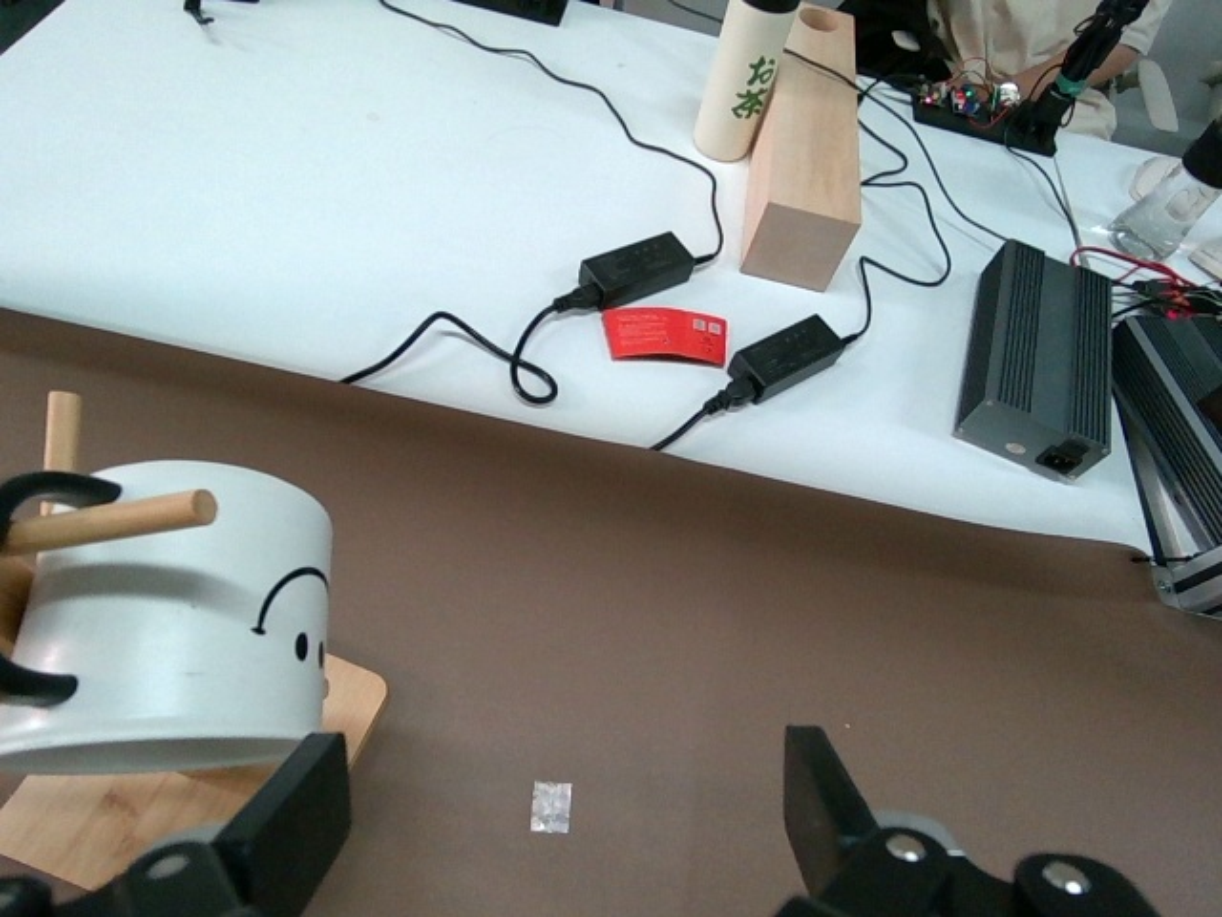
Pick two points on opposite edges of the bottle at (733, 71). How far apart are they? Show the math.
Actual size ≈ 6.8 cm
Edges: (712, 65), (772, 84)
Apparent size = √((772 − 712)² + (84 − 65)²) = 63 px
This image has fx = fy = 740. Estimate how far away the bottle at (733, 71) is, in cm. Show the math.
Depth = focal length × actual size ÷ apparent size = 740 × 6.8 ÷ 63 = 79.9 cm
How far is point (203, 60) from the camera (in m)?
0.797
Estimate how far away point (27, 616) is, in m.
0.215
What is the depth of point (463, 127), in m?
0.814
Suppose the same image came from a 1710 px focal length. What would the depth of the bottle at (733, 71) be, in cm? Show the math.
Depth = focal length × actual size ÷ apparent size = 1710 × 6.8 ÷ 63 = 184.6 cm
